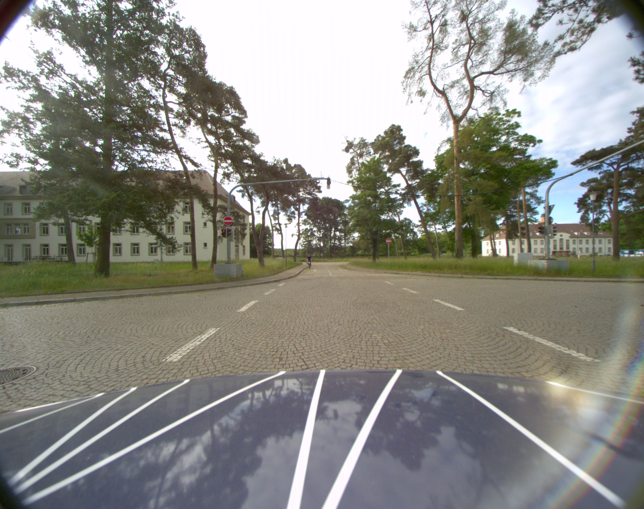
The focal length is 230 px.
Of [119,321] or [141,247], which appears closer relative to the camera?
[119,321]

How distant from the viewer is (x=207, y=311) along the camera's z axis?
706 centimetres

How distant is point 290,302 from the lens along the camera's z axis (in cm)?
820

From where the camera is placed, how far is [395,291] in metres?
10.7

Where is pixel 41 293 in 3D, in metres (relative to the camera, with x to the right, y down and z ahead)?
(-12.51, 1.60, 10.02)

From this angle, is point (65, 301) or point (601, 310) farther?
point (65, 301)

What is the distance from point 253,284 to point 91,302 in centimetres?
695

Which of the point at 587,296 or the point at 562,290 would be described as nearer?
the point at 587,296

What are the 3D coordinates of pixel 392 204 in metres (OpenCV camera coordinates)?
(8.88, -6.80, 29.12)

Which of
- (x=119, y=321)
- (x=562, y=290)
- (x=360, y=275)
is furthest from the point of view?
(x=360, y=275)

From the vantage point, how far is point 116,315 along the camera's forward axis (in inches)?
266

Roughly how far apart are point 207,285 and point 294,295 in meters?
6.42

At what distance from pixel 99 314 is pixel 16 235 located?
54398 mm

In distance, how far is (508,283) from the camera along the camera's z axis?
13446 millimetres

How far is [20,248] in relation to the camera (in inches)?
1496

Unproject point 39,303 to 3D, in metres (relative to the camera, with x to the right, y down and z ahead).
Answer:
(-10.69, 1.75, 8.51)

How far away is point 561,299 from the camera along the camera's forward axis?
839 centimetres

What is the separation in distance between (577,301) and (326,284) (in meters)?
10.1

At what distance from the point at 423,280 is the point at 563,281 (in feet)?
26.4

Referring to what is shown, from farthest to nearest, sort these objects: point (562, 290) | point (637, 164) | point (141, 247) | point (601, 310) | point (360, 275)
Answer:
point (141, 247)
point (637, 164)
point (360, 275)
point (562, 290)
point (601, 310)

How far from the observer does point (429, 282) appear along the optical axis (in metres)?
14.0

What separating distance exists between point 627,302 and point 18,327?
18277 millimetres

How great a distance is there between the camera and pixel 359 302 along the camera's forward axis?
26.4 feet
